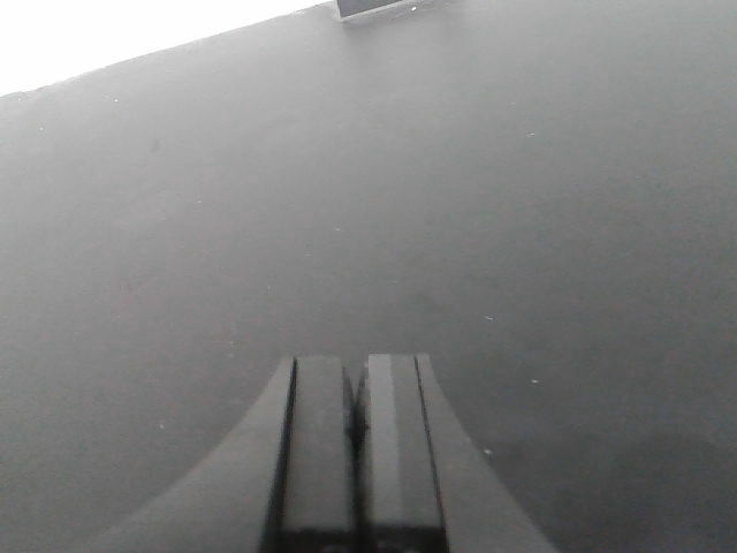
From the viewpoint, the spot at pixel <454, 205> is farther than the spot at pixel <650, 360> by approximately 0.119 metres.
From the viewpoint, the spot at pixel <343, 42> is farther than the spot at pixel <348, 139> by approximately 0.204 metres.
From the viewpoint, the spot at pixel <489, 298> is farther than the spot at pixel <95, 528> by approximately 0.051 metres.
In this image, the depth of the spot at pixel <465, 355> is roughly 0.262 metres.
